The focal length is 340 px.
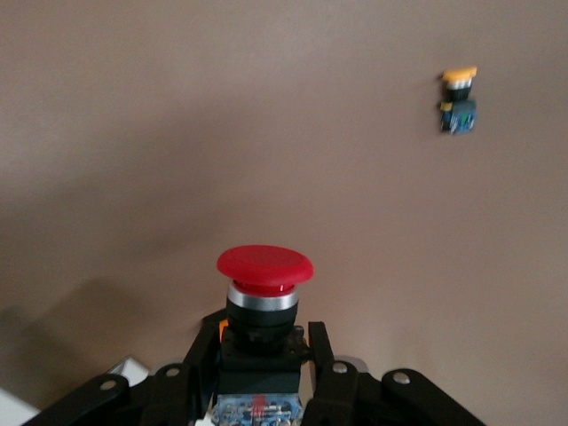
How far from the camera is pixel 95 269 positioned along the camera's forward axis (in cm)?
49.4

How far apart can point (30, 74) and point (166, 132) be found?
0.527 ft

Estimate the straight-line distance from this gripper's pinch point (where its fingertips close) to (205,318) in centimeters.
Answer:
41.2

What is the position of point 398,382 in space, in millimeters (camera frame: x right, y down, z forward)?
(35, 52, 105)

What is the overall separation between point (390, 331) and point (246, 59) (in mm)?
492

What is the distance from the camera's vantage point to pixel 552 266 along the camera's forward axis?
584mm

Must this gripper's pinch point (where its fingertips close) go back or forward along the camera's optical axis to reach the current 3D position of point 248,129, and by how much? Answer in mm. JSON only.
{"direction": "forward", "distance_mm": 280}

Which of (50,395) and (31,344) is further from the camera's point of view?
(50,395)

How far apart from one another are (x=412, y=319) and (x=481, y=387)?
0.824 feet

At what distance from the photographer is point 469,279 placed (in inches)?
22.61

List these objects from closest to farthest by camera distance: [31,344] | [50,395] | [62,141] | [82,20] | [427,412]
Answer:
1. [427,412]
2. [82,20]
3. [62,141]
4. [31,344]
5. [50,395]

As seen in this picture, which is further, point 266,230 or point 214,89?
point 266,230

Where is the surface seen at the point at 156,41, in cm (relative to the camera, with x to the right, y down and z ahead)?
(-15.0, -20.1, 39.5)

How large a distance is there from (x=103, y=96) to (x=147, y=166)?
96 millimetres

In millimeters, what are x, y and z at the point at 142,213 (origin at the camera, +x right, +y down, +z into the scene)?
(-198, -1, 471)

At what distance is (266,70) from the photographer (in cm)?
42.0

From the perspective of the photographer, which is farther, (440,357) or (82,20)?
(440,357)

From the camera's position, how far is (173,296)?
0.525 m

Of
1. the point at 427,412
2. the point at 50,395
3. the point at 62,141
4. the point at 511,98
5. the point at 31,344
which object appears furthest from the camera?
the point at 50,395

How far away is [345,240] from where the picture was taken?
1.706ft

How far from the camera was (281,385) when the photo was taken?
0.131m

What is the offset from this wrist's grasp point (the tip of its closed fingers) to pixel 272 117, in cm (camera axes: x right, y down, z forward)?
(-0.6, -18.4, 27.8)

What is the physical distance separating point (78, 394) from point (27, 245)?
47.1cm

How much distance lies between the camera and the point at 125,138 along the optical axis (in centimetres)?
43.2

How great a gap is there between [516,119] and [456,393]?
53.1 centimetres

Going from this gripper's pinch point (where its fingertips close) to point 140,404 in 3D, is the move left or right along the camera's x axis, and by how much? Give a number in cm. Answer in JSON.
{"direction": "left", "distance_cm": 3.4}

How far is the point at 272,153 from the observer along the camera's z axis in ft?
1.508
